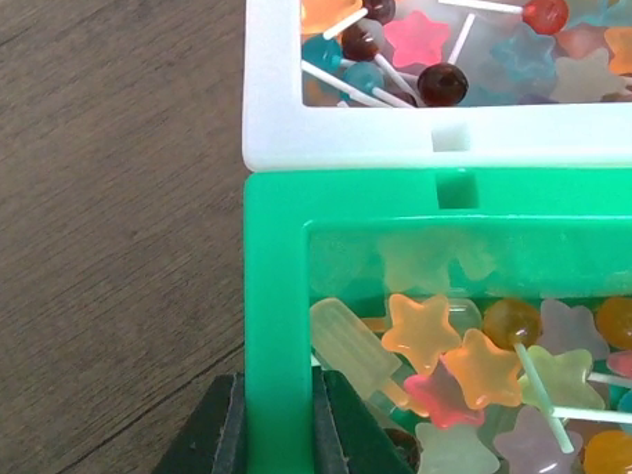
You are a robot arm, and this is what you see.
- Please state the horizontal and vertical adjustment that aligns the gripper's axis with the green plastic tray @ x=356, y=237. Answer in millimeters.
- 13mm right / 28mm up
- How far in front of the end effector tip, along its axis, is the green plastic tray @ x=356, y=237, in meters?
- 0.01m
